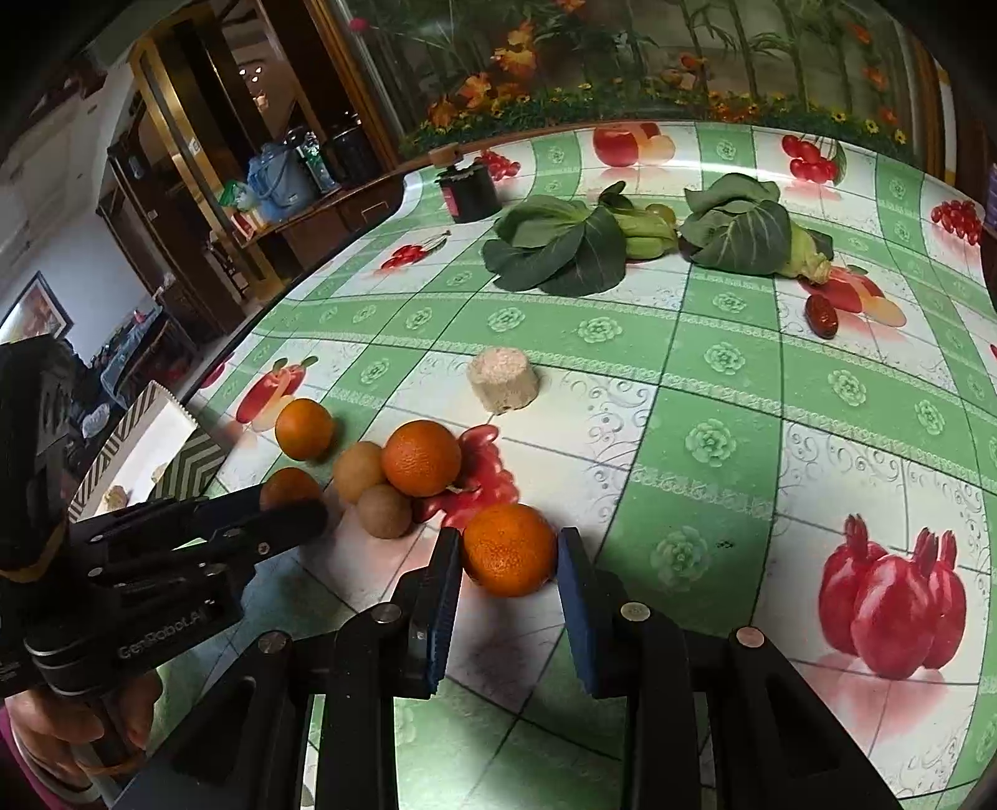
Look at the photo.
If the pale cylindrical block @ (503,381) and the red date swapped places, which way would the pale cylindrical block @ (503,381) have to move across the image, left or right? Right
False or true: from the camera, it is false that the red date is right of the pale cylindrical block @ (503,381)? False
